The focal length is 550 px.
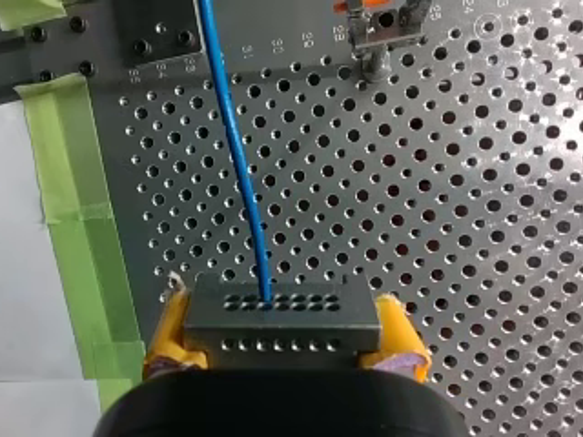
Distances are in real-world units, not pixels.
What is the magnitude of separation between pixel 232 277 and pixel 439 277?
143 mm

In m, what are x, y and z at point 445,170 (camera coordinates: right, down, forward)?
(0.099, -0.031, 0.359)

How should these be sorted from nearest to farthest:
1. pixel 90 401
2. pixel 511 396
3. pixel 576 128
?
1. pixel 576 128
2. pixel 511 396
3. pixel 90 401

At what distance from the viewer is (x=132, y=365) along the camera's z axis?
400mm

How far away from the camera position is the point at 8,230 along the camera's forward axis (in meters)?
0.400

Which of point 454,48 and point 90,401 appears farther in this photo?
point 90,401

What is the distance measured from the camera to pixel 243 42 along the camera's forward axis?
364 millimetres

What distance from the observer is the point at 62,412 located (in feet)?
1.359

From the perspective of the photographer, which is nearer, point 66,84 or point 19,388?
point 66,84

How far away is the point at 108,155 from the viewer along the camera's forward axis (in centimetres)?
38.4

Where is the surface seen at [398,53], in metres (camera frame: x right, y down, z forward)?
(0.068, -0.105, 0.355)

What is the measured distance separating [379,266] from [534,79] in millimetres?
151

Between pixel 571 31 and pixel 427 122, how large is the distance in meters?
0.098

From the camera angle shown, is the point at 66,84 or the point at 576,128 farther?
the point at 66,84

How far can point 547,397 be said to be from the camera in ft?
1.213

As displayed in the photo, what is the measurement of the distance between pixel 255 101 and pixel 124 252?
14.3cm

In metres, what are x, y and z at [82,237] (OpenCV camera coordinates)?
(-0.151, 0.014, 0.393)

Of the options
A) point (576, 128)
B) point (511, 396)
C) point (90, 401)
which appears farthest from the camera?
point (90, 401)

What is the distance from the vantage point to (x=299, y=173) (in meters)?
0.374

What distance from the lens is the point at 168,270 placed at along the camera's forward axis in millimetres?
388

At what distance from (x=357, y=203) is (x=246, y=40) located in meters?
0.130

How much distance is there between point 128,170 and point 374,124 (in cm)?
17.2

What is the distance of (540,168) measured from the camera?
1.159 feet
